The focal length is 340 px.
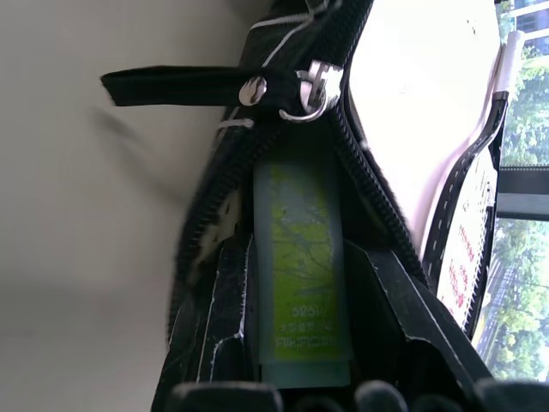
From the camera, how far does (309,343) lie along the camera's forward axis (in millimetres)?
72

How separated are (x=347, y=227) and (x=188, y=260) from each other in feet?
0.12

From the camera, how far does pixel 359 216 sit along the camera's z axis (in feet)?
0.25

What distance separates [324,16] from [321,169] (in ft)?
0.11

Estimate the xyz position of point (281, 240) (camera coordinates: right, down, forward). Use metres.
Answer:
(0.003, 0.008, 0.078)

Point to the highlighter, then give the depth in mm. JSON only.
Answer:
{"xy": [300, 267], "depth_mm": 77}

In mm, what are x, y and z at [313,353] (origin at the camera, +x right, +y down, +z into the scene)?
(9, 32, 72)

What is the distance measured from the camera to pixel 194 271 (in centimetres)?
7.3

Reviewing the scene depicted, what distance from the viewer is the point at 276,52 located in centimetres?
7.4

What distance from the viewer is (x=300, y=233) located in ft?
0.26

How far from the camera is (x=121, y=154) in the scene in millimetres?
136

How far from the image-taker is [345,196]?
0.260 ft

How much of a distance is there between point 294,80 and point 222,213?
32 mm

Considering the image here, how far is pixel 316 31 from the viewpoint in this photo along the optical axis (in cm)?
7.1

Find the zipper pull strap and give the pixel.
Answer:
(172, 86)

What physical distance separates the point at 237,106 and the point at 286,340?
2.02 inches
